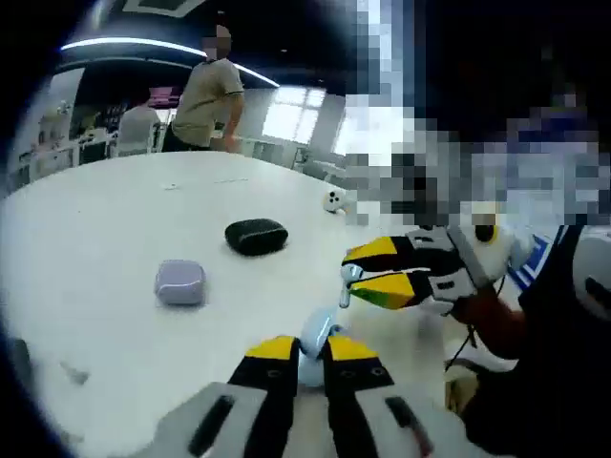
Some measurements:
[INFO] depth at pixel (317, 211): 50.2 centimeters
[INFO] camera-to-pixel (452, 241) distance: 17.0 centimeters
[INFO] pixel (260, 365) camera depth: 7.6 centimeters
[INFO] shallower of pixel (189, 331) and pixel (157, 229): Pixel (189, 331)
